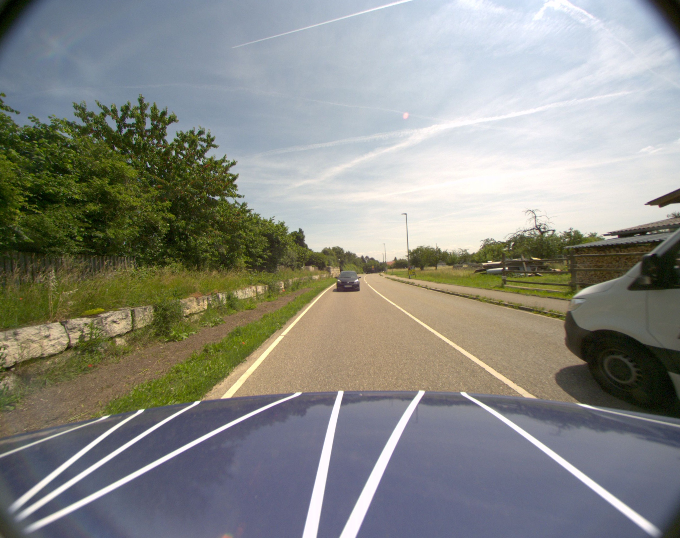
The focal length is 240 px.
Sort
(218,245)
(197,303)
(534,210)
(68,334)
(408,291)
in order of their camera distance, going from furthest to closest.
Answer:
(534,210) > (408,291) > (218,245) > (197,303) > (68,334)

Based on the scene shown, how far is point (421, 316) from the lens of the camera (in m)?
8.09

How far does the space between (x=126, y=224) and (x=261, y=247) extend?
1053 centimetres

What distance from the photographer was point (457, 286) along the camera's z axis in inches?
643

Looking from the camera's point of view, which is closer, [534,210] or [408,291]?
[408,291]

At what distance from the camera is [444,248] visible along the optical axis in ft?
185

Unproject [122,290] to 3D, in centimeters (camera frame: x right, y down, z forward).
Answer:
(-560, 47, 609)

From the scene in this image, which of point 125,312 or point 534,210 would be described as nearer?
point 125,312

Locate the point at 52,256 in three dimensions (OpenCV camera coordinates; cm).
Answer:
(-697, -37, 575)

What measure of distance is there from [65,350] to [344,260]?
69.5 meters

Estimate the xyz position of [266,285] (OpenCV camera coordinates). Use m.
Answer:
(-4.66, 0.85, 14.80)

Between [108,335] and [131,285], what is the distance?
2431 millimetres

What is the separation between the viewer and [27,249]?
198 inches

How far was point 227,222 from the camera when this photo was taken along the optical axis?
14193 mm

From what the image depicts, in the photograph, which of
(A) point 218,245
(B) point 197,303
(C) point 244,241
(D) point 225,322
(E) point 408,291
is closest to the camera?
(B) point 197,303

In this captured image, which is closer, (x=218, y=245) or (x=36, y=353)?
(x=36, y=353)

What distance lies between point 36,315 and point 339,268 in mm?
58335

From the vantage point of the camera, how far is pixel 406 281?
25.7 m

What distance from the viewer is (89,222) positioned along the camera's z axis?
24.5ft

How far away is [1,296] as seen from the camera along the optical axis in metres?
4.38

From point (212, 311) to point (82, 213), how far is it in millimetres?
4315

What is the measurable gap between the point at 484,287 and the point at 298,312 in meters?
11.4

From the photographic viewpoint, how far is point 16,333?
12.7 feet
